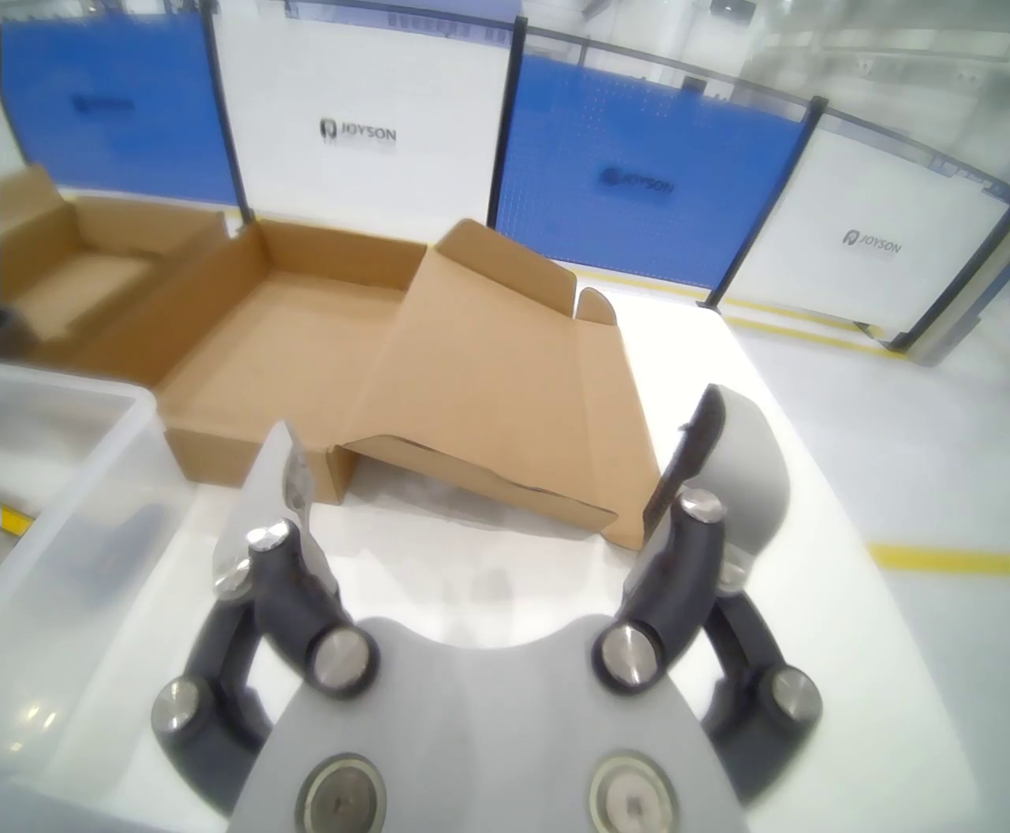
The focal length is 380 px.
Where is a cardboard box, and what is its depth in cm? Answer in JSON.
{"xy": [458, 363], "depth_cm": 34.3}
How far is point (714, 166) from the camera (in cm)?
198.0
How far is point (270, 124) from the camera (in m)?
1.970
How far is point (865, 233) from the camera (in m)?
2.187
